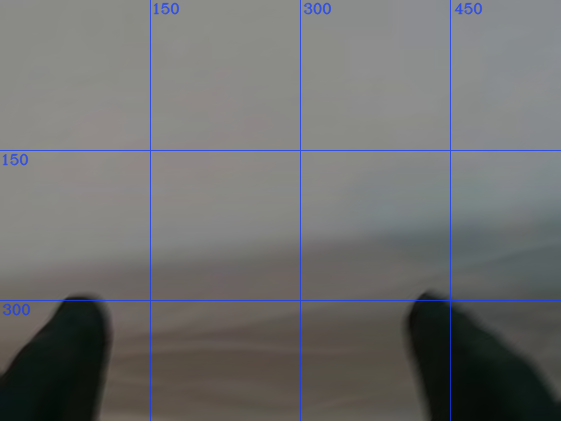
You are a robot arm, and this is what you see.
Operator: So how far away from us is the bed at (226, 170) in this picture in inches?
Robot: 9.2
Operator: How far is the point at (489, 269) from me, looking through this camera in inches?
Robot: 9.3
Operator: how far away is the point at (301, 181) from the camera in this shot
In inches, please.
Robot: 9.2
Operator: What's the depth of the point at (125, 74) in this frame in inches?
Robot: 10.1
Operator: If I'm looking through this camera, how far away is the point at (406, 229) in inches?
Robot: 9.1
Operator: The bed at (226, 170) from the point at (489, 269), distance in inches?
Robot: 4.4
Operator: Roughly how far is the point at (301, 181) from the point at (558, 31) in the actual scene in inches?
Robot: 5.0
